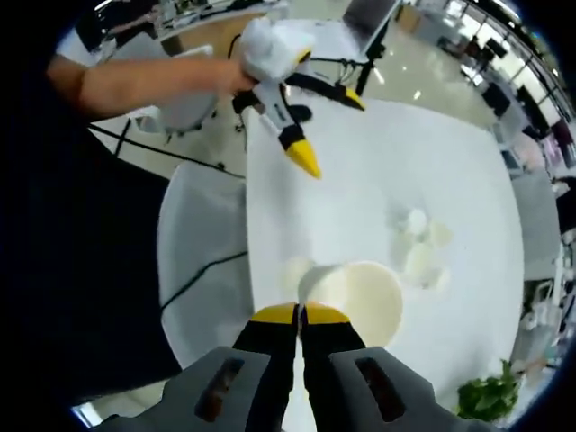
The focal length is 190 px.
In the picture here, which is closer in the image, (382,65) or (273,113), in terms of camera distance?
(273,113)

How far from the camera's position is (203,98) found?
0.78 metres

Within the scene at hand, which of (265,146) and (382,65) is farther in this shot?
(382,65)

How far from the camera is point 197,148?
1315mm

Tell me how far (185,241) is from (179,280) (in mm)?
66

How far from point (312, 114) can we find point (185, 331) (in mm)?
570

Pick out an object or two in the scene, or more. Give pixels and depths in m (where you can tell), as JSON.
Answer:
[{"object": "plant", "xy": [490, 396]}, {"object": "table", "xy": [360, 180], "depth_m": 0.430}, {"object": "white chair", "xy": [193, 261], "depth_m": 0.287}]

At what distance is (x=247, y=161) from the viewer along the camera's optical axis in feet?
1.43

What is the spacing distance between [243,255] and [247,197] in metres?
0.13

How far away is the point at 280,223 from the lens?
0.40 m

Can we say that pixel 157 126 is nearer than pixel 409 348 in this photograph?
No

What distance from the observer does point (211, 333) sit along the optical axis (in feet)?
0.92

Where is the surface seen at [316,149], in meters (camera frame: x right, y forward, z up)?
(0.046, 0.444, 0.168)

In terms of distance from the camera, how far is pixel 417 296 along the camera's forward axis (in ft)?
1.22

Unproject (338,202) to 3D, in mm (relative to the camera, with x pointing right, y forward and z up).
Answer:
(91, 416, 37)

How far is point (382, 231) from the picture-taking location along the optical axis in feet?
1.33

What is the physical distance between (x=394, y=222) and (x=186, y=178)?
443 mm

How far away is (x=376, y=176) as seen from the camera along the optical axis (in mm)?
434
